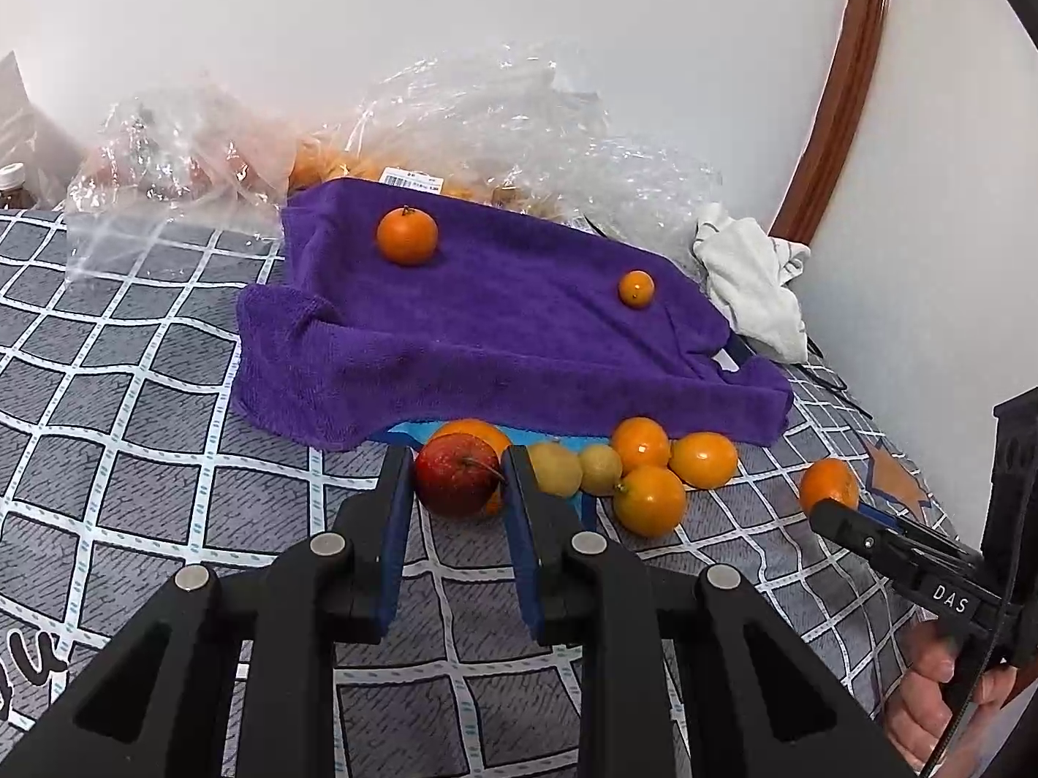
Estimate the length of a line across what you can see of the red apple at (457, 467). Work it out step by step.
Real size ≈ 2.3 cm
Edge pixels: (457, 433), (457, 519)
Apparent size = 519 − 433 = 86 px
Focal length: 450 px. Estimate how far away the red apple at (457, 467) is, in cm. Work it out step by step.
Distance from the camera = focal length × real size ÷ apparent size = 450 × 2.3 ÷ 86 = 12.0 cm
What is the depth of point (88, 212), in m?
0.215
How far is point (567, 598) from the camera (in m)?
0.069
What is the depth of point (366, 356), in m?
0.173
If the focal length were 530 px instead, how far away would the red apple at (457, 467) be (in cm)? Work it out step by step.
Distance from the camera = focal length × real size ÷ apparent size = 530 × 2.3 ÷ 86 = 14.2 cm
